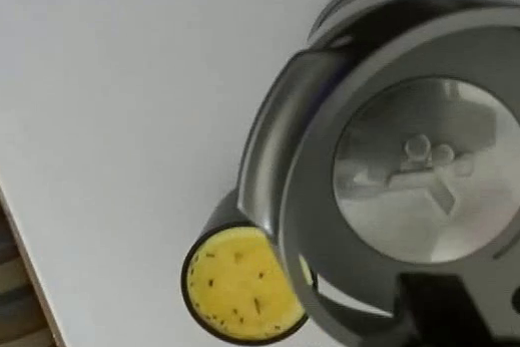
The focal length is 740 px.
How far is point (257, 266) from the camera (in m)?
0.485
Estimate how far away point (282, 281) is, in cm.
49.0
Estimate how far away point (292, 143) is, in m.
0.197
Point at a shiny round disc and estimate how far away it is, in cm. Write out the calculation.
Position in the image: (435, 153)
Opposite edges: (370, 246), (491, 95)
Size in pixels = sqrt((491 - 370)^2 + (246 - 95)^2) = 193 px
True size: about 5.9 cm
Distance from the camera = focal length * true size / size in pixels = 740 * 5.9 / 193 = 22.6 cm
